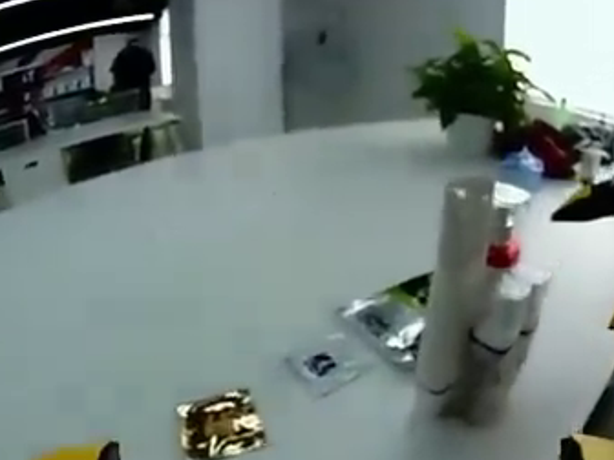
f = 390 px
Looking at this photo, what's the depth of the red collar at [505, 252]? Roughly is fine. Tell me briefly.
The depth is 23 centimeters.
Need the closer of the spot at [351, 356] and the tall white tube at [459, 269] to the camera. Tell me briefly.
The tall white tube at [459, 269] is closer.
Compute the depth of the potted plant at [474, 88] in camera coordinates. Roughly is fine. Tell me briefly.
Approximately 91 centimeters.
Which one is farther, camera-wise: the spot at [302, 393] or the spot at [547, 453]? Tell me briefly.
Probably the spot at [302, 393].
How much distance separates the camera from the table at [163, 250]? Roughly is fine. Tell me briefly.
It's about 54 centimeters away.
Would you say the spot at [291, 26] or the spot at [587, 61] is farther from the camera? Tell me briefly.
Looks like the spot at [291, 26].
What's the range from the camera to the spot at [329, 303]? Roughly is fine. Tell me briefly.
Approximately 41 centimeters.
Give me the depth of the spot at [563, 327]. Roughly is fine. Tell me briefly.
Estimated at 34 centimeters.
